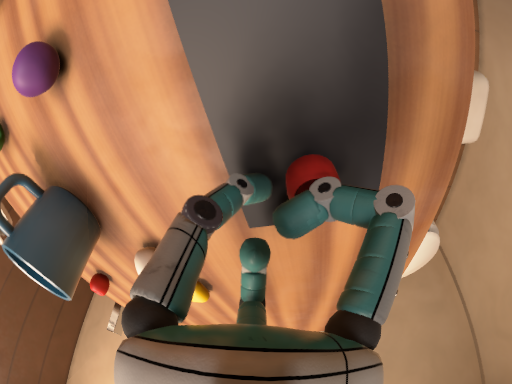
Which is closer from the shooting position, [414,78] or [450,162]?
[414,78]

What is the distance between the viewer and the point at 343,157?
10.9 centimetres

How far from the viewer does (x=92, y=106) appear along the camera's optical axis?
99 millimetres

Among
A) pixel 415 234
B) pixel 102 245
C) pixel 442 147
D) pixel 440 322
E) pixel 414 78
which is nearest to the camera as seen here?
pixel 414 78

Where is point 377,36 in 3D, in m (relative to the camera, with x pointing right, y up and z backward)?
(0.053, 0.068, -0.066)

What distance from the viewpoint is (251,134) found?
10.4 cm

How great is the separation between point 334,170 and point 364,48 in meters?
0.061

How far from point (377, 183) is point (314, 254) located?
0.092m

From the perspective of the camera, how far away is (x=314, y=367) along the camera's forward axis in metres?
0.026

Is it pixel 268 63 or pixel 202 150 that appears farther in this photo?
pixel 202 150

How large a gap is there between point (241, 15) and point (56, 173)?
19.4cm

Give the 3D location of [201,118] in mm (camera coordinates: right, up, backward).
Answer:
(-29, 39, -107)

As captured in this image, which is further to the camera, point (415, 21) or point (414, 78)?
point (414, 78)

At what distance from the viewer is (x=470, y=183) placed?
2.850ft

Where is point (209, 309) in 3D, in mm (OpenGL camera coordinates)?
(-74, -188, -304)

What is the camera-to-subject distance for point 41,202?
0.121 m

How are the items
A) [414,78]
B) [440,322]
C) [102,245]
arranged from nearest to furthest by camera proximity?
[414,78]
[102,245]
[440,322]

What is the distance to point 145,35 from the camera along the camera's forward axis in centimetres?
7.6

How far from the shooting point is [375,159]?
0.356 feet

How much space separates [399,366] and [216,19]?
5.047 feet

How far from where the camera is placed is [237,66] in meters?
0.082

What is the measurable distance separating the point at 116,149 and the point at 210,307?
10.75 inches

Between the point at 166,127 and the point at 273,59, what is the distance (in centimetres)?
6.8
